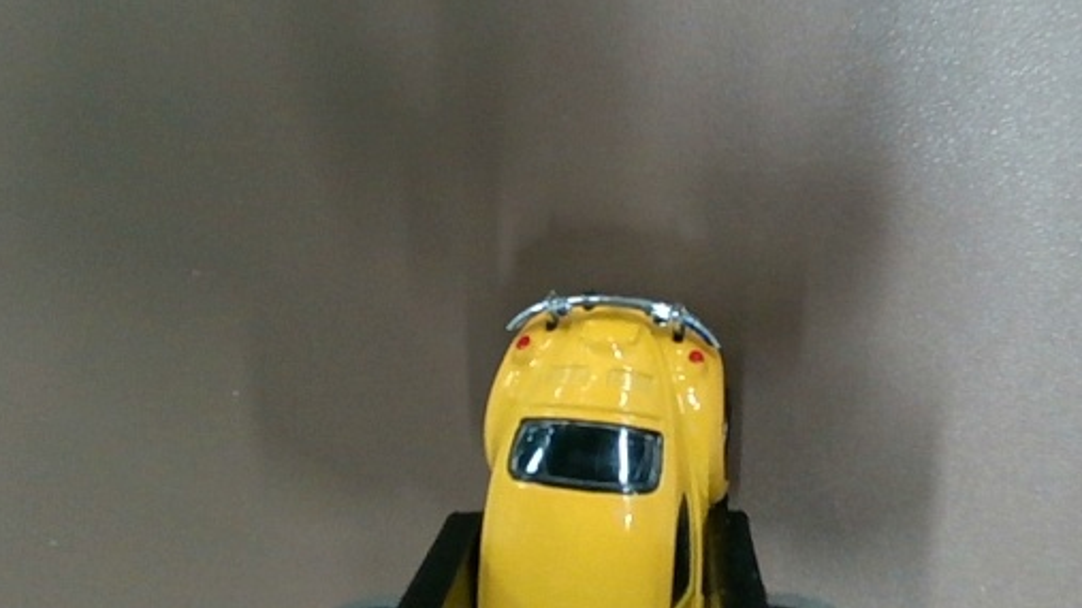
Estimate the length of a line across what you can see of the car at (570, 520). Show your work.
Real size ≈ 3.7 cm
Endpoints: (485, 517), (704, 527)
Apparent size = sqrt((704 - 485)^2 + (527 - 517)^2) = 219 px
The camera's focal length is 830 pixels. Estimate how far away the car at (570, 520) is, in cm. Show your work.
Depth = focal length * real size / apparent size = 830 * 3.7 / 219 = 14.0 cm
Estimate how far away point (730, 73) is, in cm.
15.4
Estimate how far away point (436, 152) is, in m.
0.17
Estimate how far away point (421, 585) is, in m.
0.13
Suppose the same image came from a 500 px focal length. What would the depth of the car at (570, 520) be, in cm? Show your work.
Depth = focal length * real size / apparent size = 500 * 3.7 / 219 = 8.4 cm
